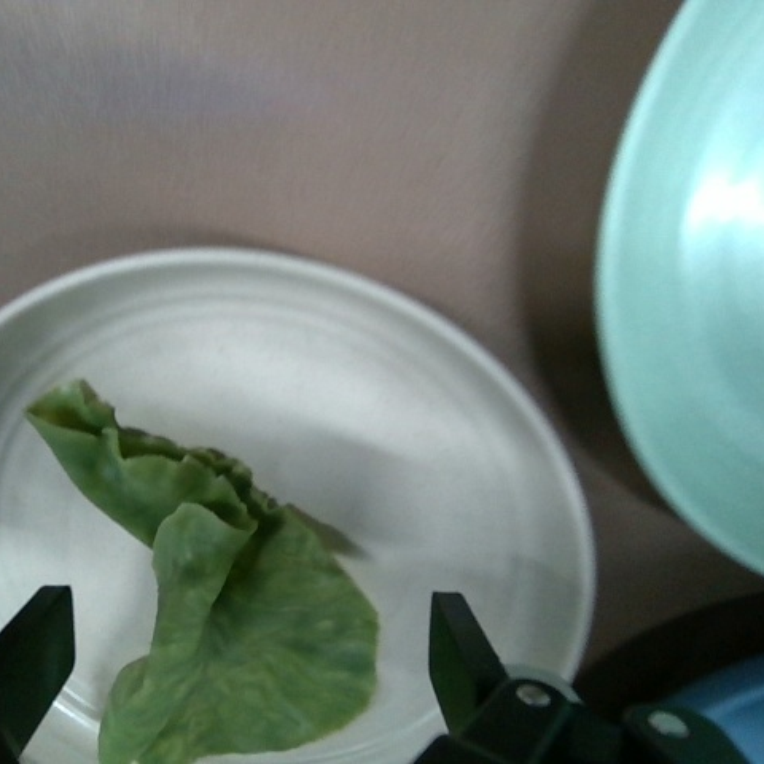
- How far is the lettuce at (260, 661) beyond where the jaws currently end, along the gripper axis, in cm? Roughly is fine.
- 2 centimetres.
